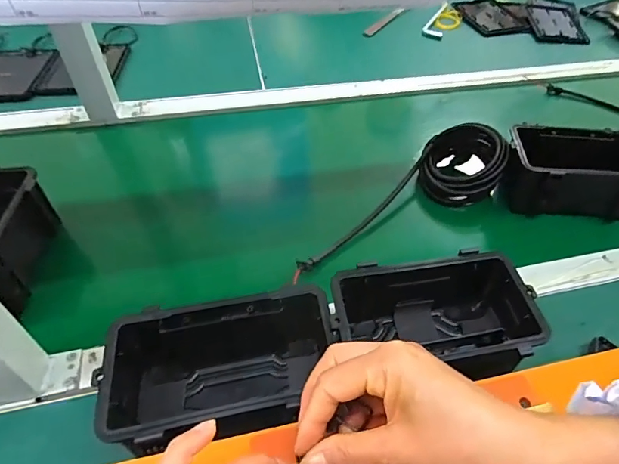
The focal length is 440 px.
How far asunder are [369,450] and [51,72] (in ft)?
2.735

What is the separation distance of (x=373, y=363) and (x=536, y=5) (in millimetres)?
1063

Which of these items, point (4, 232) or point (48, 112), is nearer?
point (4, 232)

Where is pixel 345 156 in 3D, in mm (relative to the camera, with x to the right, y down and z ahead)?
(148, -284, 1669)

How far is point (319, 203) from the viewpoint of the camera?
170.8cm

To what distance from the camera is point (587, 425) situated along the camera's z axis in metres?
0.214

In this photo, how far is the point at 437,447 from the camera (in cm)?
21.3

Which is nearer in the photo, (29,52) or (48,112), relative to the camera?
(48,112)

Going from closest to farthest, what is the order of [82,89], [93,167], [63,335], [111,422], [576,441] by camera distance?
[576,441] < [111,422] < [63,335] < [82,89] < [93,167]

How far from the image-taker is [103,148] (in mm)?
777

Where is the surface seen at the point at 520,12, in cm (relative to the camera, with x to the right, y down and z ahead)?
(47.3, -48.9, 93.7)

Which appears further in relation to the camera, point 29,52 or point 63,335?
point 29,52

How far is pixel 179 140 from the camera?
1539 millimetres

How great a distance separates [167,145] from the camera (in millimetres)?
1525

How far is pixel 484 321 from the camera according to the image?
17.46 inches

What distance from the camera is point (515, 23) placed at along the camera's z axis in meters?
0.916

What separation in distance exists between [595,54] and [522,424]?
2.970 ft

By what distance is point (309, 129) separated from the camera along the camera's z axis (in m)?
1.653

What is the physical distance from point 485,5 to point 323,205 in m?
0.914

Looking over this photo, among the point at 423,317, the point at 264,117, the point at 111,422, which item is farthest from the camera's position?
the point at 264,117

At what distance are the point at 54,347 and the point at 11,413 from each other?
4.97 inches

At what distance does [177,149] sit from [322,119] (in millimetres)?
516

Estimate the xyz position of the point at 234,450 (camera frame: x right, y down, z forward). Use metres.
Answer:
(-0.043, 0.133, 0.275)
